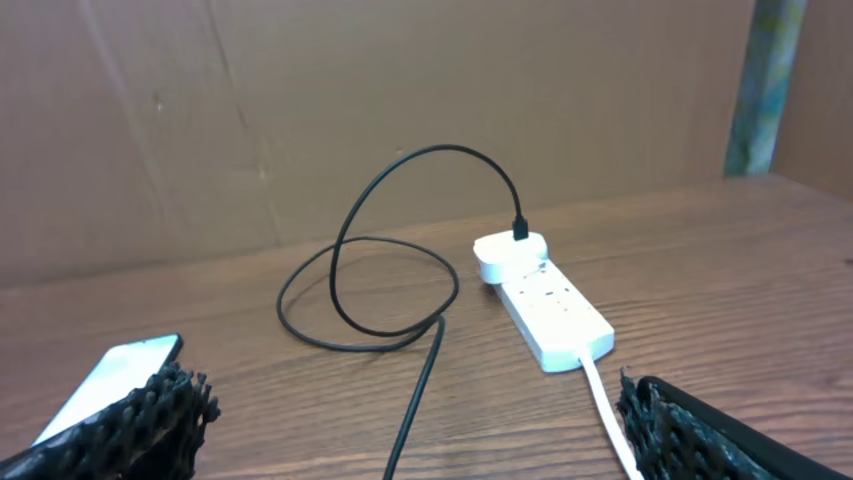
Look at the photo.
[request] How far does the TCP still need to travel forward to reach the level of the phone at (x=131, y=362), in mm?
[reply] Around 253 mm
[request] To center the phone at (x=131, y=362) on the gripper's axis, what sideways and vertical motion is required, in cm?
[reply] Left 28.3 cm / down 21.0 cm
